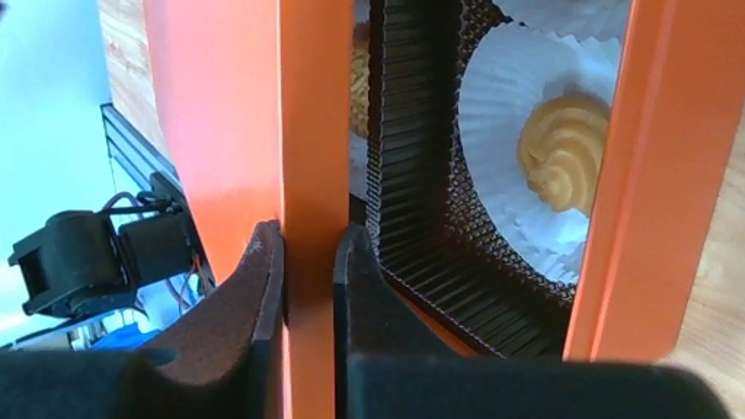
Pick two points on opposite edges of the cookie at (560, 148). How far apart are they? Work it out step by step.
Actual size ≈ 4.0 cm
Edge pixels: (549, 203), (571, 95)
Size in pixels = √((571 − 549)² + (203 − 95)²) = 110 px
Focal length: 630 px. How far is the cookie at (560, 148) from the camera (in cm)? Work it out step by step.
Distance from the camera = focal length × actual size ÷ size in pixels = 630 × 4.0 ÷ 110 = 22.9 cm
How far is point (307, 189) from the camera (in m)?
0.12
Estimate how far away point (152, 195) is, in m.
0.67
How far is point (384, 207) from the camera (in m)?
0.27
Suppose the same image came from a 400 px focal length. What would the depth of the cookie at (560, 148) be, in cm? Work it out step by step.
Distance from the camera = focal length × actual size ÷ size in pixels = 400 × 4.0 ÷ 110 = 14.5 cm
